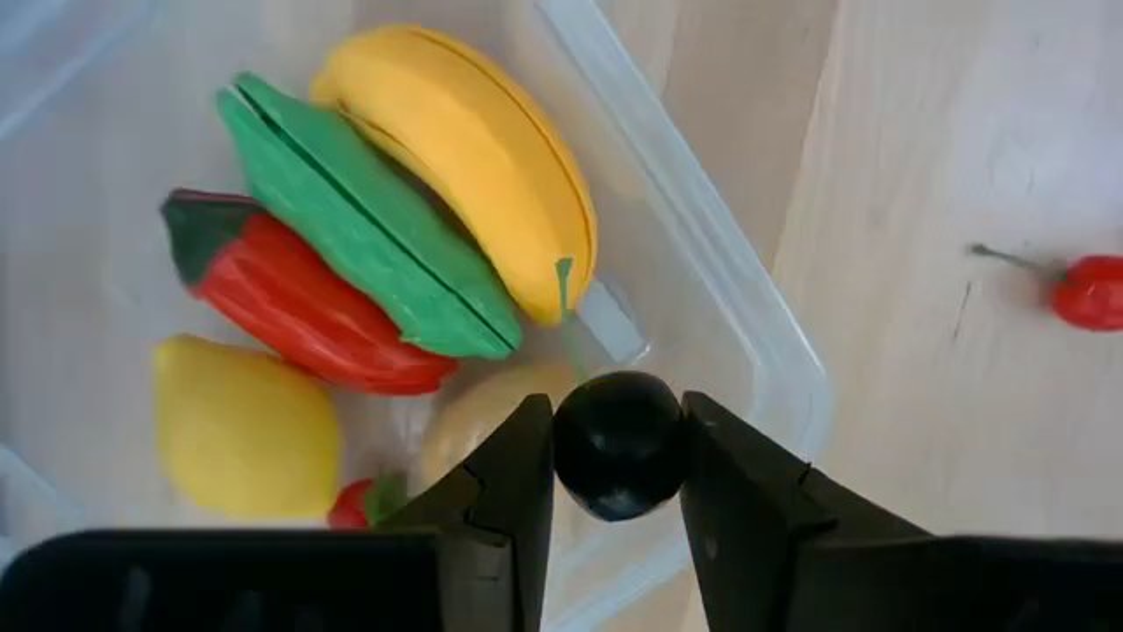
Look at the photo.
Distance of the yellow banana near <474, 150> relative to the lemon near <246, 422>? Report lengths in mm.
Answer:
90 mm.
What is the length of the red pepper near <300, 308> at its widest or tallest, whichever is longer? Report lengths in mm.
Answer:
79 mm.
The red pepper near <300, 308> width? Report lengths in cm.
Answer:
2.7 cm.
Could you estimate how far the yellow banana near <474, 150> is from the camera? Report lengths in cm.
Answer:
13.9 cm.
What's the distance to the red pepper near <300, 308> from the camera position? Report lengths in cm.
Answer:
14.6 cm.
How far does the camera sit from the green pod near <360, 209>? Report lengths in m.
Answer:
0.142 m.
